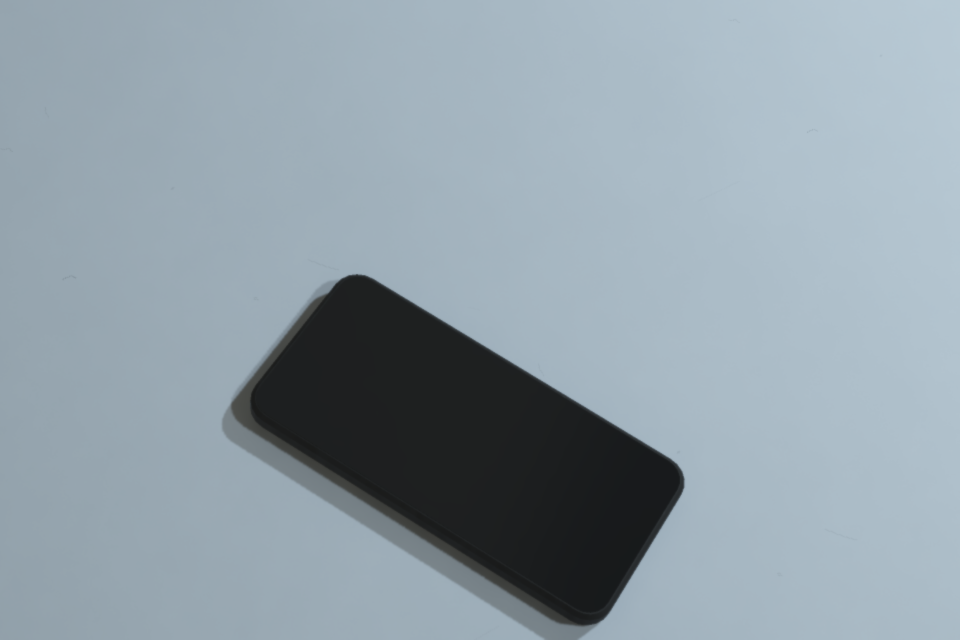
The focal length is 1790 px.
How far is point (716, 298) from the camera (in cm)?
65.6
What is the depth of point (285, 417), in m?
0.600
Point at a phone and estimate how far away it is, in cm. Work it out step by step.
Location: (469, 447)
Edge pixels: (294, 336), (644, 555)
Size in the image = √((644 − 294)² + (555 − 336)²) = 413 px
Actual size ≈ 14.1 cm
Depth = focal length × actual size / size in the image = 1790 × 14.1 / 413 = 61.1 cm
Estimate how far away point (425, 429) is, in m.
0.605
